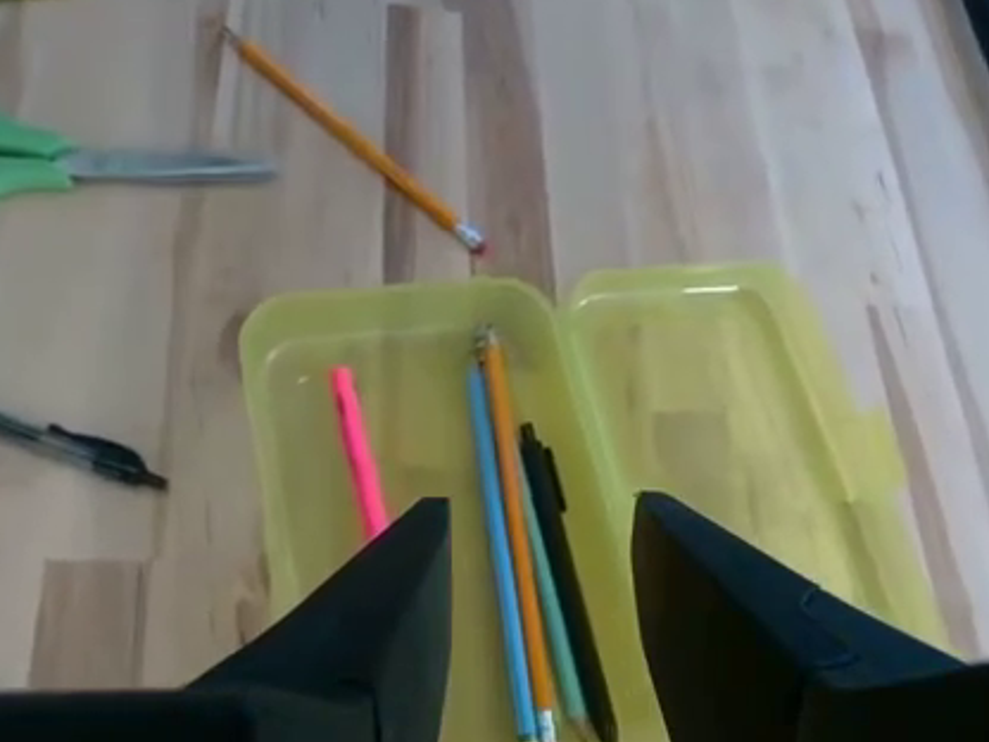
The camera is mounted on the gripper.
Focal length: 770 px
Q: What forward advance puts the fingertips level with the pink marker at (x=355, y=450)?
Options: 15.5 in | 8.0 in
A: 8.0 in
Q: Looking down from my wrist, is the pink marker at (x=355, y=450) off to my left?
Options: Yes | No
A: Yes
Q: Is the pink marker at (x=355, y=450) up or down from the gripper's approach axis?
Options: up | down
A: down
